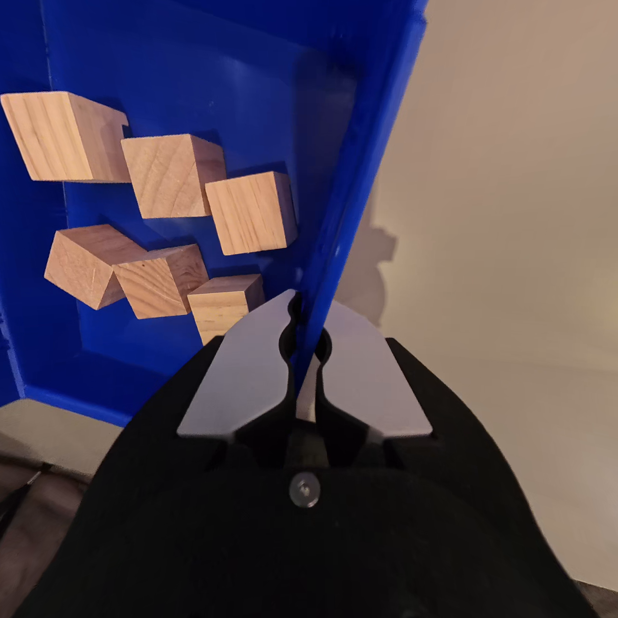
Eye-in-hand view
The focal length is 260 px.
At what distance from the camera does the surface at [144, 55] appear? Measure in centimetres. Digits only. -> 14.7
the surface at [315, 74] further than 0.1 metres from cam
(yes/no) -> Yes
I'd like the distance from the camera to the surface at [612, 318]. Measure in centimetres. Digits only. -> 18.0
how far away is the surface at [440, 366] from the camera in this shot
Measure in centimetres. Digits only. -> 21.2
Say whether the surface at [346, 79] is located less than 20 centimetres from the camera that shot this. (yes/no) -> Yes
